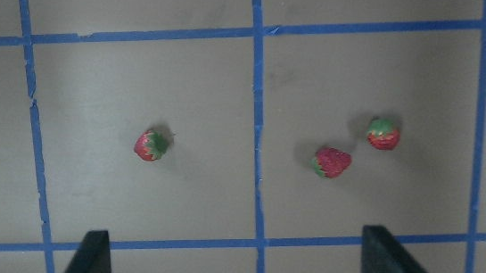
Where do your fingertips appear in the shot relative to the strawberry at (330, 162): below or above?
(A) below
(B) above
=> (A) below
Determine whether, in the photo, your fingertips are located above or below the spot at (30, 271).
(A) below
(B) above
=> (B) above
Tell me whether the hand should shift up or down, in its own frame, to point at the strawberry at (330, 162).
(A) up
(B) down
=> (B) down
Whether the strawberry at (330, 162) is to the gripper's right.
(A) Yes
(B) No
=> (A) Yes
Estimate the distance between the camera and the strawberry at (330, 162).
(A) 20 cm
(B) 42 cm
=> (B) 42 cm
